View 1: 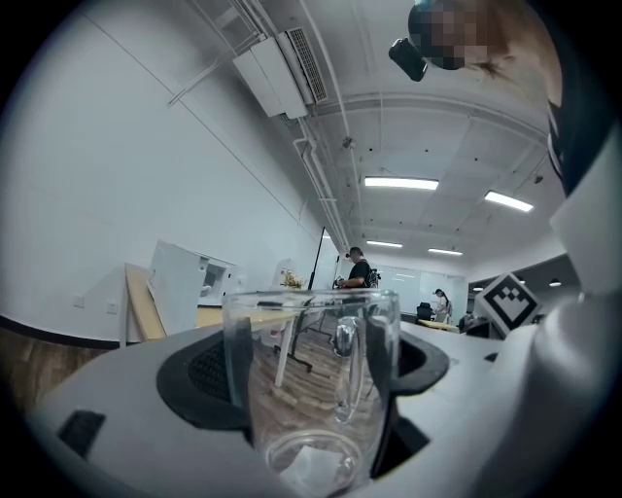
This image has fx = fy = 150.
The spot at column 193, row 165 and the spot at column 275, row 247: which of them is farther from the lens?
spot at column 275, row 247
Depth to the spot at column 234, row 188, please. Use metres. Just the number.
1.52
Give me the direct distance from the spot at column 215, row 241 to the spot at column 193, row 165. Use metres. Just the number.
0.79
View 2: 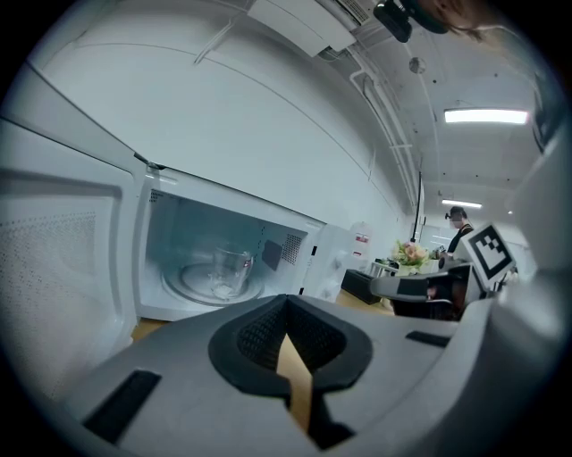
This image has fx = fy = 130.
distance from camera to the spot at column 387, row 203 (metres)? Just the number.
2.58
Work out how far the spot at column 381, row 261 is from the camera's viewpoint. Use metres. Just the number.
2.57
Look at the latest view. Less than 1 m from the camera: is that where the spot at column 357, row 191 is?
No
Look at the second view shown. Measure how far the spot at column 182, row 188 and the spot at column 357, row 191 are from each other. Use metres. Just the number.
2.10
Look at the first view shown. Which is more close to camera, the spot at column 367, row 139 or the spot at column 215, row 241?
spot at column 215, row 241
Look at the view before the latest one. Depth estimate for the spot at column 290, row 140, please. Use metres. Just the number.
2.22
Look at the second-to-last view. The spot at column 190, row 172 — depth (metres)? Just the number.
1.02
